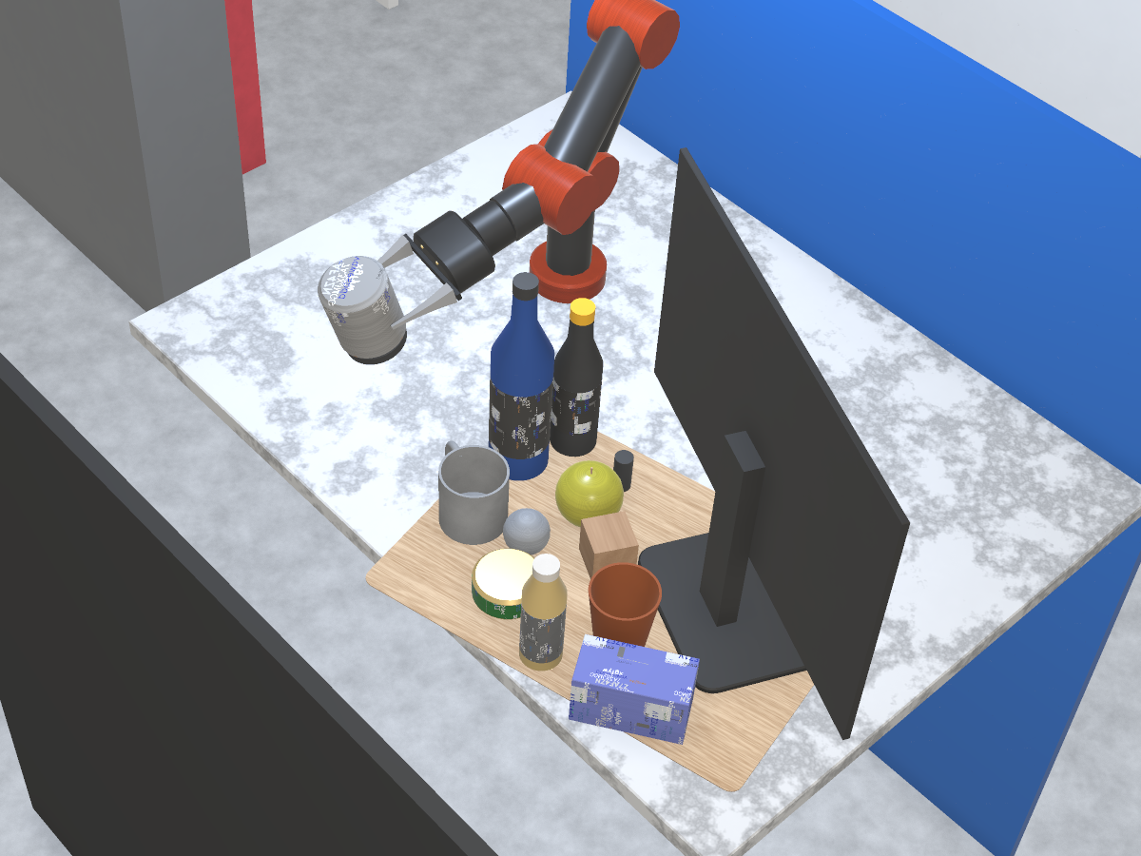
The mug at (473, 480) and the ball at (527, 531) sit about 0.4ft from each other.
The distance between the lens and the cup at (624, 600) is 7.0ft.
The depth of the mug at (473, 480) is 7.5ft.
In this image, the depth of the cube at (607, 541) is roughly 7.1ft.
